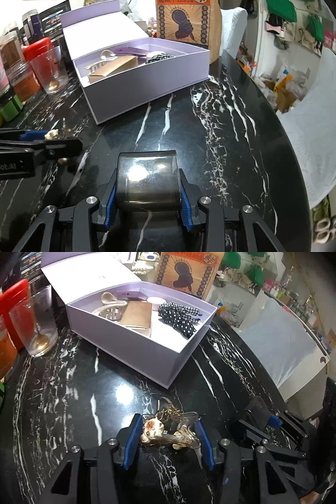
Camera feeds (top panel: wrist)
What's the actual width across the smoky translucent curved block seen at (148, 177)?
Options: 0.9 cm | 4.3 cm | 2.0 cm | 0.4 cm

4.3 cm

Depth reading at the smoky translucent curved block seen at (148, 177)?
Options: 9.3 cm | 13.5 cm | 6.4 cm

9.3 cm

